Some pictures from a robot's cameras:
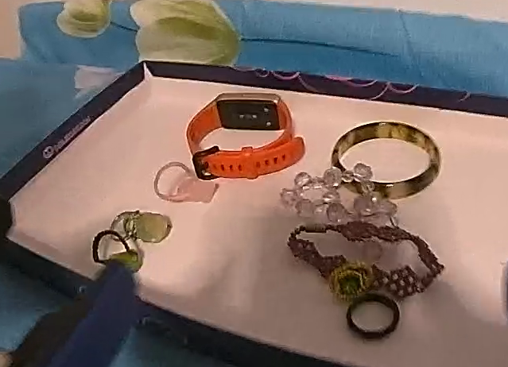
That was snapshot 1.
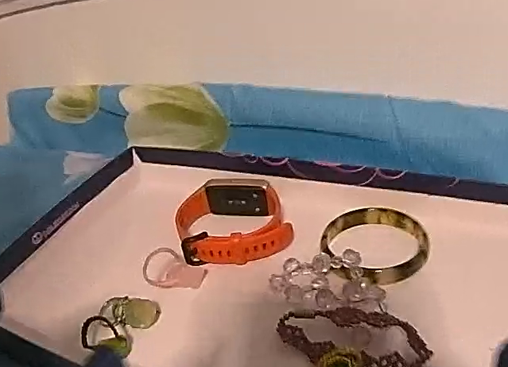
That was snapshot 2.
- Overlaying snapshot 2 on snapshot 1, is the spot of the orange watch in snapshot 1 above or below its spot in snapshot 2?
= above
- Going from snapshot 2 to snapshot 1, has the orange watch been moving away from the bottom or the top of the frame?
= the bottom
